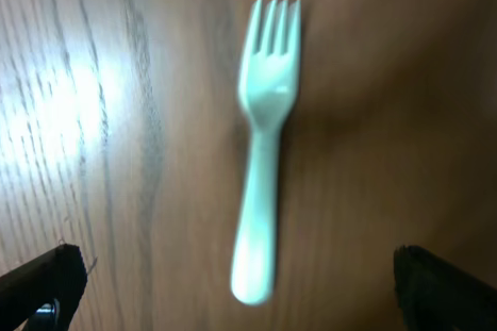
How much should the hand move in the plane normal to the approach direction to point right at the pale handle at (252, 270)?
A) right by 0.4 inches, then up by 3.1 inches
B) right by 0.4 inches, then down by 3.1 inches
B) right by 0.4 inches, then down by 3.1 inches
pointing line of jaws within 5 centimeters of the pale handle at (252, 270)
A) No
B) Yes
A) No
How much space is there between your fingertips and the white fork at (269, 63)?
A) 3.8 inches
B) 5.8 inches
A) 3.8 inches
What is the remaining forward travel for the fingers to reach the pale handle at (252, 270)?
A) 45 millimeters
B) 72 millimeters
B) 72 millimeters
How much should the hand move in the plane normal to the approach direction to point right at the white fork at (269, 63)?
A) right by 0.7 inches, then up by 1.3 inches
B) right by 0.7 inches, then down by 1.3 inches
A) right by 0.7 inches, then up by 1.3 inches
